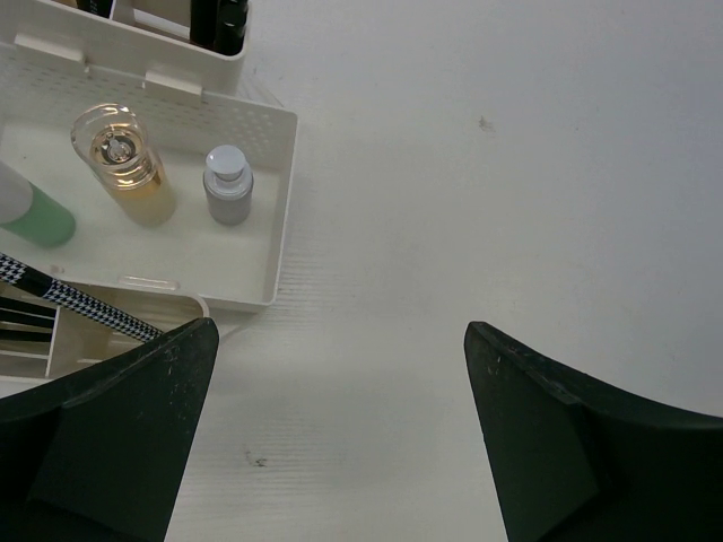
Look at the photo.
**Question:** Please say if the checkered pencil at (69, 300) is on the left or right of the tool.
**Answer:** left

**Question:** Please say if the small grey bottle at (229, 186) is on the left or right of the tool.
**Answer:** left

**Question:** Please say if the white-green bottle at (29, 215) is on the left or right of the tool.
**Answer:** left

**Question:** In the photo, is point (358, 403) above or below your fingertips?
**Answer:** below

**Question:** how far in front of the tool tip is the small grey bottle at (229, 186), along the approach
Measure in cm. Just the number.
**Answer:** 12.1

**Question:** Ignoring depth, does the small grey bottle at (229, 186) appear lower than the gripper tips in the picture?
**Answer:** no

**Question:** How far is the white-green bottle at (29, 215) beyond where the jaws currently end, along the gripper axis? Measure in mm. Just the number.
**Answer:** 99

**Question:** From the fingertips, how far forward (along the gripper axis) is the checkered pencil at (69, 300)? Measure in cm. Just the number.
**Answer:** 2.9

